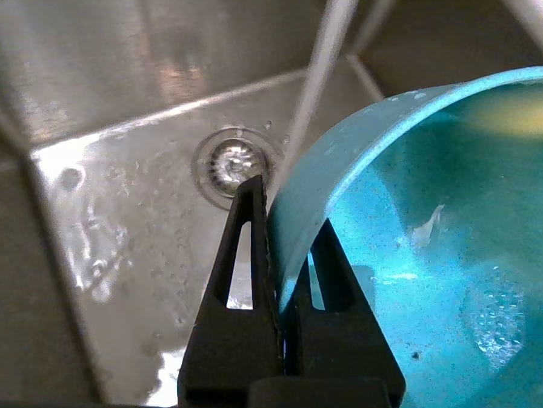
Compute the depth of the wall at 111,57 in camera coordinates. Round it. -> roughly 38 centimeters
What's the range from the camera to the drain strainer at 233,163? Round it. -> roughly 49 centimeters
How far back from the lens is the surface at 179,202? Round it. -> roughly 46 centimeters
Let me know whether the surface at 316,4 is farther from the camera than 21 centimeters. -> yep
